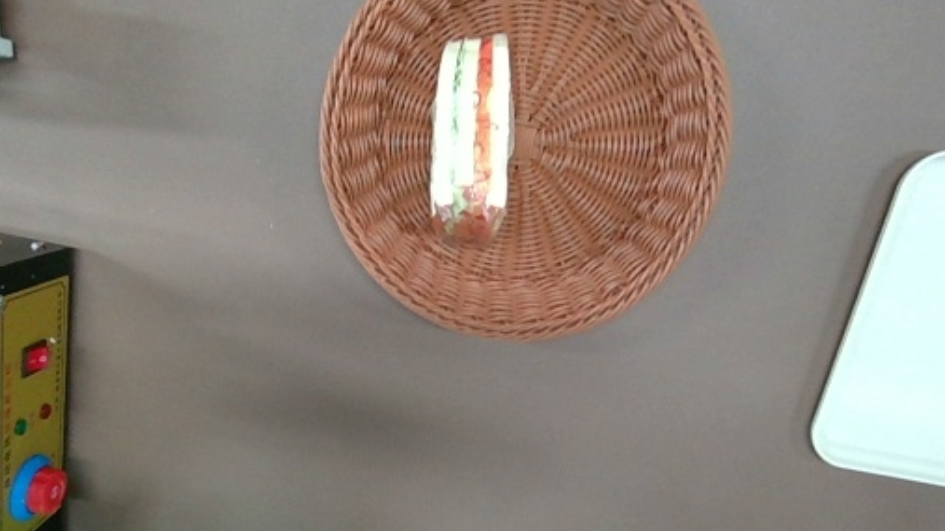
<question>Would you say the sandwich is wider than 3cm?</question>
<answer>Yes</answer>
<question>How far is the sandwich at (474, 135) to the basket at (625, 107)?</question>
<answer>14.7cm</answer>
